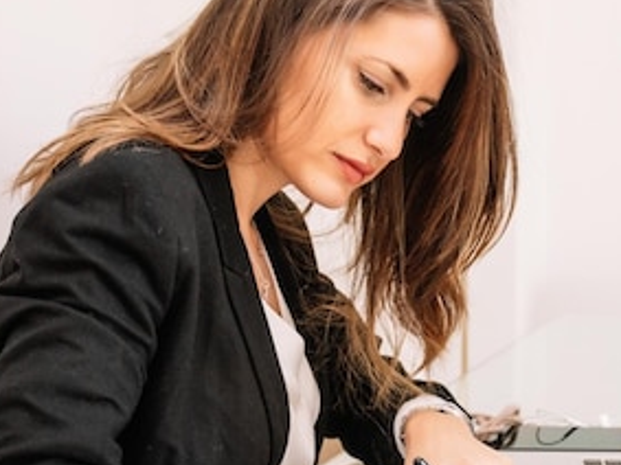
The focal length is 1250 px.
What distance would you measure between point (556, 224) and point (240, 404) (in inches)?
87.6

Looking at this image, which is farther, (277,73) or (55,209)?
(277,73)

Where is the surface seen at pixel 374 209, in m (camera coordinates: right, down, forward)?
(0.08, -0.03, 1.50)

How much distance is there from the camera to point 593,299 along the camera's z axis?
3204 millimetres

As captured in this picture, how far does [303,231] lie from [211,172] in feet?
1.24

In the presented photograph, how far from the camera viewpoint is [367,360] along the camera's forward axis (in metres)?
1.46

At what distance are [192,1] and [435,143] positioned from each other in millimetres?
646

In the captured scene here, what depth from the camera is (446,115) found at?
1.41m

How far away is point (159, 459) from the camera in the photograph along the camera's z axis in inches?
42.3

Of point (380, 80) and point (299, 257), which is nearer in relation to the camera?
point (380, 80)

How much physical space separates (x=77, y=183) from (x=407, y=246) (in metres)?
0.57

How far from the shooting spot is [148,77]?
4.14 ft

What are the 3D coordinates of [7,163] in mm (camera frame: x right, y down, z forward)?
(-371, -85, 1608)

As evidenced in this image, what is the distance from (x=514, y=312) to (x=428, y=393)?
1600mm

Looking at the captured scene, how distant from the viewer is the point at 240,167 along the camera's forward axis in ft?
4.15

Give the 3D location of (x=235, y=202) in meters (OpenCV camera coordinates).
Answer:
(-0.07, -0.03, 1.26)

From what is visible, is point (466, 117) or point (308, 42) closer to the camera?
point (308, 42)

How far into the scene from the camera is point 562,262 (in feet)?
10.6

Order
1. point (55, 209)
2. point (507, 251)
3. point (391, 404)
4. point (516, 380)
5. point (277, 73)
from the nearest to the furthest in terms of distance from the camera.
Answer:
point (55, 209) → point (277, 73) → point (391, 404) → point (516, 380) → point (507, 251)

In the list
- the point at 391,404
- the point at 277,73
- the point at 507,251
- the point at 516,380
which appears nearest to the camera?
the point at 277,73

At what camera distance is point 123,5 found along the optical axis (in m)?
1.79

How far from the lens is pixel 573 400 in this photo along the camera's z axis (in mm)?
1772

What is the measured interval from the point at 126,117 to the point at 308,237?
412 mm
